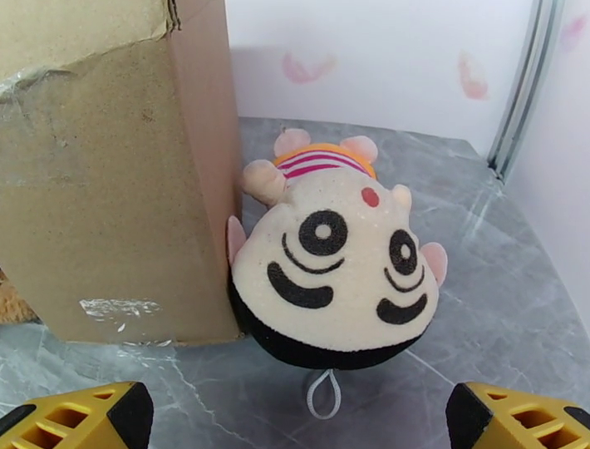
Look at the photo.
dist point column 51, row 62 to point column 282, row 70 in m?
0.360 m

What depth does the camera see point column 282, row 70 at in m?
0.405 m

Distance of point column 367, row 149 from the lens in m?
0.262 m

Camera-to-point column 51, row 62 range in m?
0.079 m

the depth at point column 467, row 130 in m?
0.455 m

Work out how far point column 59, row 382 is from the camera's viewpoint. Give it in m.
0.162 m

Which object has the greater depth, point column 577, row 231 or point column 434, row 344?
point column 577, row 231

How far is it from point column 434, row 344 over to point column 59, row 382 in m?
0.248 m

